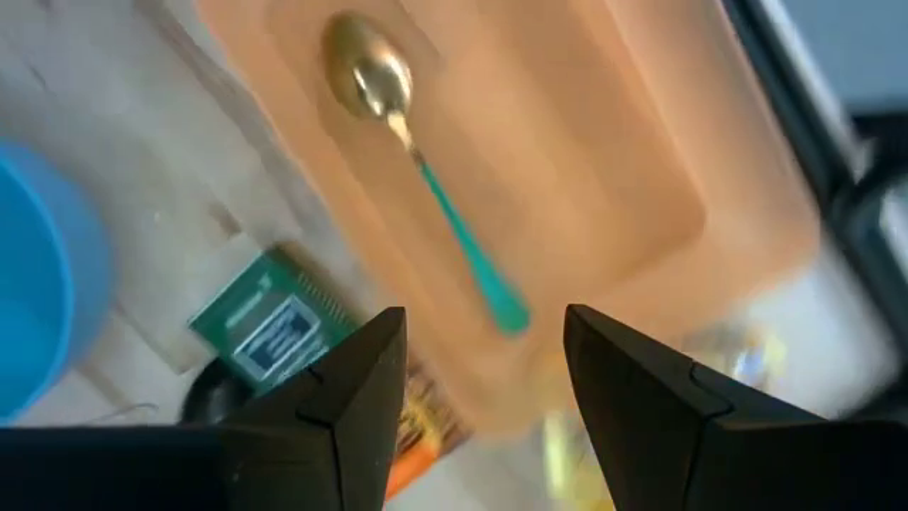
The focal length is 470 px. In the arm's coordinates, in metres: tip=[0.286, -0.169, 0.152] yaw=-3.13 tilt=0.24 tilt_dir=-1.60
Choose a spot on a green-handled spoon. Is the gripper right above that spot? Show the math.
Green-handled spoon: pixel (371, 78)
Going straight down, the gripper lands at: (467, 250)
Gap right in the image ≈ -0.052 m
Gap up in the image ≈ 0.093 m
Image right, in the arm's axes = (cos(yaw), sin(yaw)) = (cos(-3.13), sin(-3.13)) = (-1.000, -0.012)
Image up, in the arm's axes = (-sin(yaw), cos(yaw)) = (0.012, -1.000)
Move = gap right * image right + gap up * image up = -0.052 * (-1.000, -0.012) + 0.093 * (0.012, -1.000) = (0.053, -0.092) m
Goal = tip + move = (0.286, -0.169) + (0.053, -0.092) = (0.339, -0.261) m
Distance to move = sqrt(0.053^2 + (-0.092)^2) = 0.106 m
Lined up (within 0.02 m)? 0.106 >= 0.02, so no
